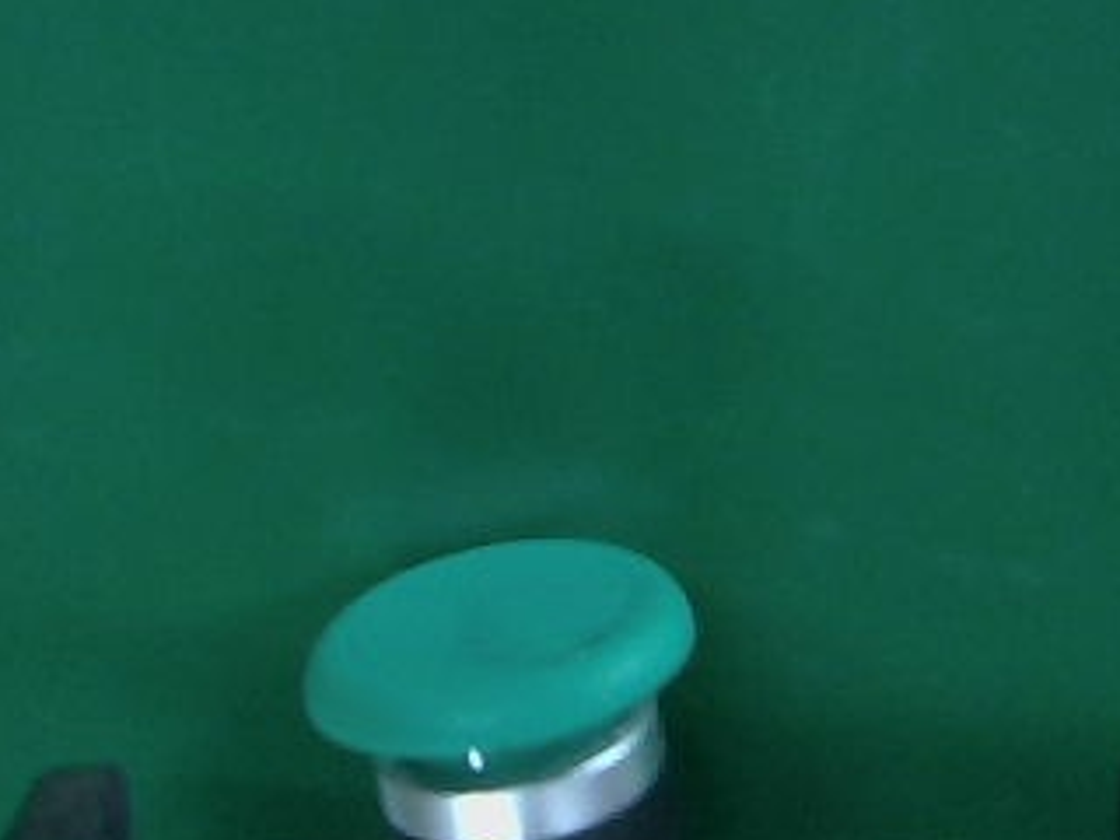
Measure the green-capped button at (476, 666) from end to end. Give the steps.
Real size ≈ 3.9 cm
Endpoints: (305, 695), (691, 630)
Size in the image = sqrt((691 - 305)^2 + (695 - 630)^2) = 391 px
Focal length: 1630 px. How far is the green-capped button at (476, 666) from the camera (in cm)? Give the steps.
Depth = focal length * real size / size in the image = 1630 * 3.9 / 391 = 16.3 cm
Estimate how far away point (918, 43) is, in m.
0.170
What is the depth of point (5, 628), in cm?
17.2
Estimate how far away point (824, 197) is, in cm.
17.1
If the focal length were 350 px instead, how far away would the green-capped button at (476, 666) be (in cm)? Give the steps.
Depth = focal length * real size / size in the image = 350 * 3.9 / 391 = 3.5 cm
